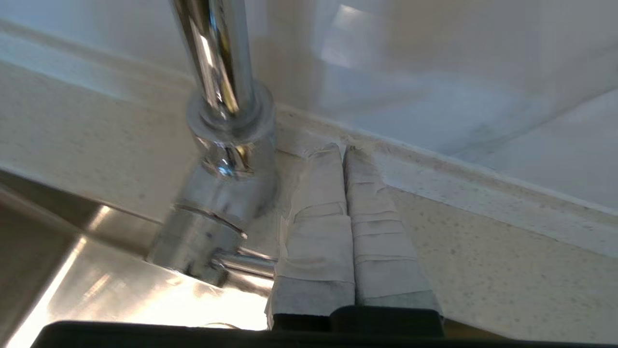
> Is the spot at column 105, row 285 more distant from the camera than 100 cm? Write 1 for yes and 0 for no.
0
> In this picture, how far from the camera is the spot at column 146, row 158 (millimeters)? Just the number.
256
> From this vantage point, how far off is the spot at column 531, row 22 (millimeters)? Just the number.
140
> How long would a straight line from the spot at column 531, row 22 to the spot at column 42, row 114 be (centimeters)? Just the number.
35.1
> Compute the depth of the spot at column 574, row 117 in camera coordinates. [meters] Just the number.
0.174
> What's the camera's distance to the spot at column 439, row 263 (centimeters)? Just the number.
25.3
